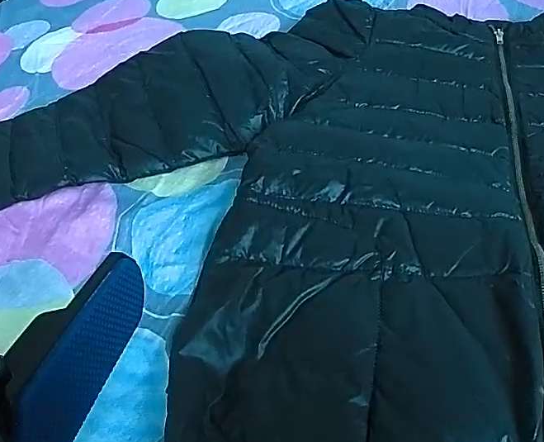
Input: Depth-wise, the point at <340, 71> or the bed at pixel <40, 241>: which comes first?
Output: The bed at pixel <40, 241>
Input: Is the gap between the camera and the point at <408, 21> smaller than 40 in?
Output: Yes
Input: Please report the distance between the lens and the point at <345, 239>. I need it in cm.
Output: 31.0 cm
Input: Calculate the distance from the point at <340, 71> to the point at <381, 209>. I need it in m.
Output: 0.180 m
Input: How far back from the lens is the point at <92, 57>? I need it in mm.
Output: 547 mm
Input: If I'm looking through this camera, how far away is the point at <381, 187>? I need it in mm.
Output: 331 mm
